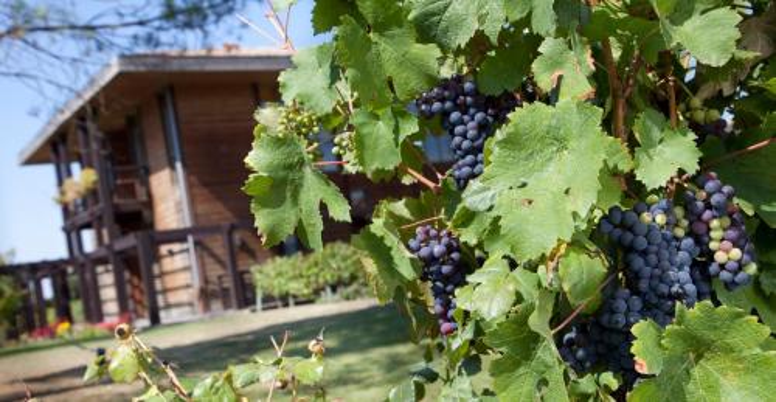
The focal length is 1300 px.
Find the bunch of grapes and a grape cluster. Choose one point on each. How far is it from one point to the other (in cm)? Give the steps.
Bunch of grapes: pixel (720, 232), depth ~ 143.3 cm
Grape cluster: pixel (641, 284), depth ~ 142.5 cm
Difference across the image ~ 10.6 cm
Depth difference = 143.3 - 142.5 = 0.8 cm
Distance = sqrt(difference across the image**2 + depth difference**2) = sqrt(10.6**2 + 0.8**2) = 10.6 cm
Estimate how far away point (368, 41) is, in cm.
143.7
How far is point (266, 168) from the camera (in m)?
1.44
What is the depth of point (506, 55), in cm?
144.9
